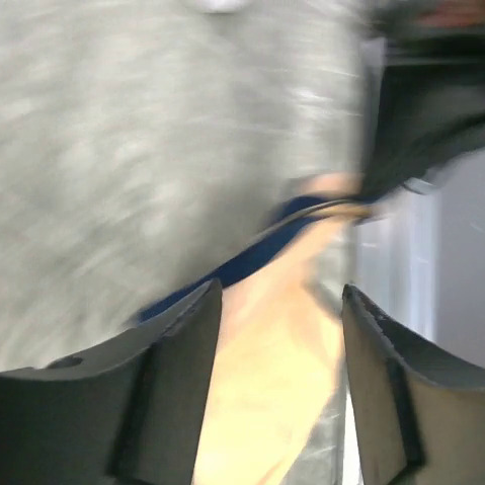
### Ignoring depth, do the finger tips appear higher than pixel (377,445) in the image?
Yes.

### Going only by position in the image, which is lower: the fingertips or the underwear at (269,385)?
The underwear at (269,385).

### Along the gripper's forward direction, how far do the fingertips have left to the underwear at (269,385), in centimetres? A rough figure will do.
Approximately 4 centimetres.

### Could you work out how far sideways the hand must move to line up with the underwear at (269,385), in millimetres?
Left 18 millimetres.

